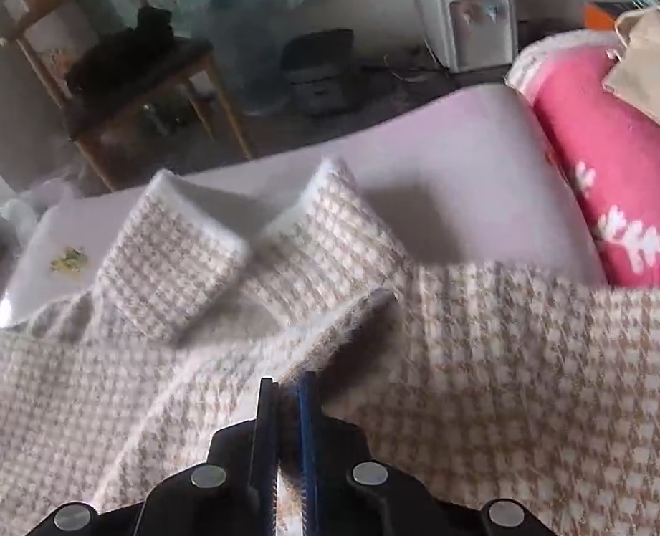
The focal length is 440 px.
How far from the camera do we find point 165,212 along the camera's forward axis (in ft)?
1.056

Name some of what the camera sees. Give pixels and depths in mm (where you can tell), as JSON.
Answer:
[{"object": "coat", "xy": [612, 441]}, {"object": "pink blanket", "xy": [641, 197], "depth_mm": 242}]

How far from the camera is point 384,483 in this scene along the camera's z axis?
75mm

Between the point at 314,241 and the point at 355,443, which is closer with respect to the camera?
the point at 355,443

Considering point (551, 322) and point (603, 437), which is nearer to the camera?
point (603, 437)

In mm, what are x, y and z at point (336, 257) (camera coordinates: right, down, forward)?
(4, -7, 282)

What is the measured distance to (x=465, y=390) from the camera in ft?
0.680

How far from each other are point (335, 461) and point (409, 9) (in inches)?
67.03

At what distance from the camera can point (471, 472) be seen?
17.9cm

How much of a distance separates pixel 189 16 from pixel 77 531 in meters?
1.725

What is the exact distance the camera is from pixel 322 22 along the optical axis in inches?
57.33

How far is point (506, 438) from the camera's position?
18.5 cm

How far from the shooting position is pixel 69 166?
123.8cm

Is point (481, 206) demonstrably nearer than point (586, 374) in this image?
No

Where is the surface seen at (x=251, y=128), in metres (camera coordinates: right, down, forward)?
(-0.258, -0.472, 1.420)

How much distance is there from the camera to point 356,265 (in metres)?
0.273

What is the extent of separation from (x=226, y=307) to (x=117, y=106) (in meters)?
0.857

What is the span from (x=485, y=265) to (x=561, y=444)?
0.113 meters
